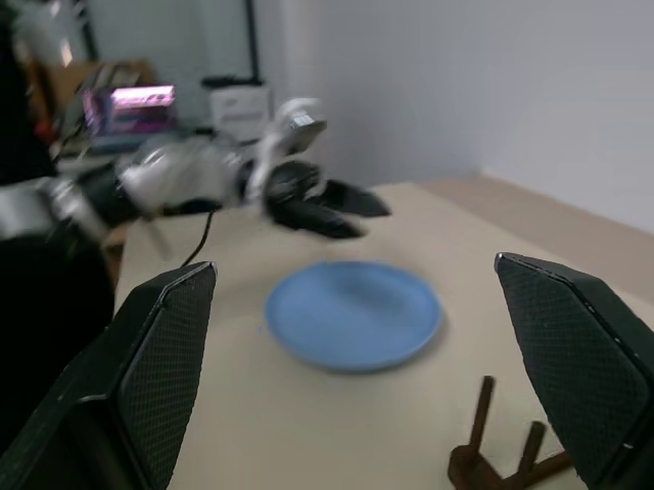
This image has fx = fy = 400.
**Question:** How far would I have to move to get from pixel (x=164, y=413) to pixel (x=415, y=190) in a straight line (inches)? A rough figure will do.
**Answer:** about 31 inches

**Question:** Now find how far pixel (x=602, y=387) is from pixel (x=115, y=222). (Unit: inches) A rough figure will do.
**Answer:** about 16 inches

**Question:** whats closer to the camera pixel (x=115, y=222) or pixel (x=562, y=291)
**Answer:** pixel (x=562, y=291)

**Question:** What's the distance to pixel (x=415, y=190) from the camera position (inches)? A rough figure will do.
**Answer:** about 32 inches

**Question:** How far would I have to move to get from pixel (x=562, y=291) to pixel (x=441, y=190) in a straight line (inches)? A rough figure will do.
**Answer:** about 31 inches

**Question:** Depth estimate for pixel (x=441, y=190), please. (Unit: inches) A rough figure will do.
**Answer:** about 32 inches

**Question:** Tell me the distance from the viewpoint to pixel (x=164, y=413). (Unit: inches) A rough figure will do.
**Answer:** about 3 inches

